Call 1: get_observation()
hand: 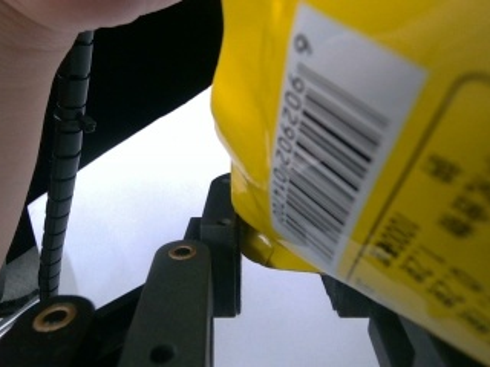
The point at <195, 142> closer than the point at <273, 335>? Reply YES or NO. NO
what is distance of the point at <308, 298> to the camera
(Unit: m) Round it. ~0.21 meters
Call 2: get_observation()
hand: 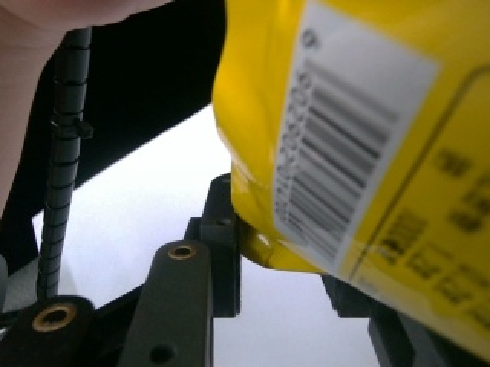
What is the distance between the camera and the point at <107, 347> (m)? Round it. ~0.06 meters
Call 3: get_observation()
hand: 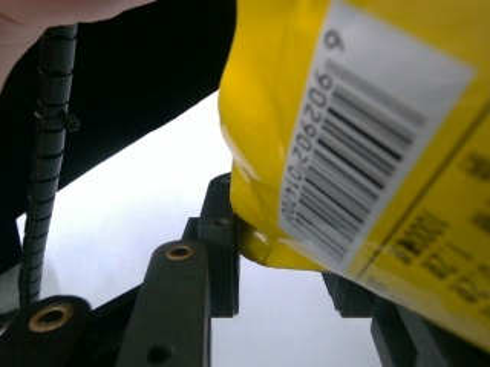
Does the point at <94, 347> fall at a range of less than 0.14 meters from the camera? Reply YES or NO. YES
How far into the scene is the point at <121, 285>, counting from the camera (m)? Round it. ~0.27 meters
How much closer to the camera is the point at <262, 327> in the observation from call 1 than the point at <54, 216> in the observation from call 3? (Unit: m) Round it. 0.15 meters
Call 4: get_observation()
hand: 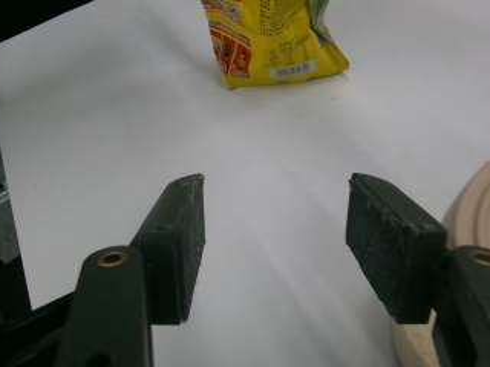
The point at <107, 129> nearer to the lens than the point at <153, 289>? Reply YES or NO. NO
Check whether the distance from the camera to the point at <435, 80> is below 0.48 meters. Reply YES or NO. YES
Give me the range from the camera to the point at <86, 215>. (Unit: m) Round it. ~0.23 meters
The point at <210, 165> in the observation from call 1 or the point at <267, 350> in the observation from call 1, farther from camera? the point at <210, 165> in the observation from call 1
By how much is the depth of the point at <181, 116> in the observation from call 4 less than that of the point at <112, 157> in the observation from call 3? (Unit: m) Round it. 0.14 meters
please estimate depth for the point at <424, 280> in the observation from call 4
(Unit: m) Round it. ~0.07 meters
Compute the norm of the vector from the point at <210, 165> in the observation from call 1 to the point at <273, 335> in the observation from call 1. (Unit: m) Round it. ~0.17 meters
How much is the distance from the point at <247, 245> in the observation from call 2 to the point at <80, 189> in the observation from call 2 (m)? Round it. ~0.36 meters
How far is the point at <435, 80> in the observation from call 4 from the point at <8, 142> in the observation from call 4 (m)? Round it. ~0.35 meters
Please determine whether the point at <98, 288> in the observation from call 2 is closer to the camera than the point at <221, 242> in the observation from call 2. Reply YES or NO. NO
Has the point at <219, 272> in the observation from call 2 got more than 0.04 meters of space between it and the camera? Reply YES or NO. YES
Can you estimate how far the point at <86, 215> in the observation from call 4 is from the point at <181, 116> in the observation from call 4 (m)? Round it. ~0.10 meters
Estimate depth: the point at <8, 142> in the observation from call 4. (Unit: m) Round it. ~0.29 meters
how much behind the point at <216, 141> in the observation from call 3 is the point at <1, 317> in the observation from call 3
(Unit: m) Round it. ~0.74 meters
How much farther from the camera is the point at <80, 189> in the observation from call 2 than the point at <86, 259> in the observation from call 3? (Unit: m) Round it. 0.09 meters
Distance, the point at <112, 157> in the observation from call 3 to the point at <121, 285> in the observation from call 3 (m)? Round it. ~0.19 meters
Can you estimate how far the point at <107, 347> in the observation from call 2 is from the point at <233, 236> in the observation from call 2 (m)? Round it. ~0.04 meters
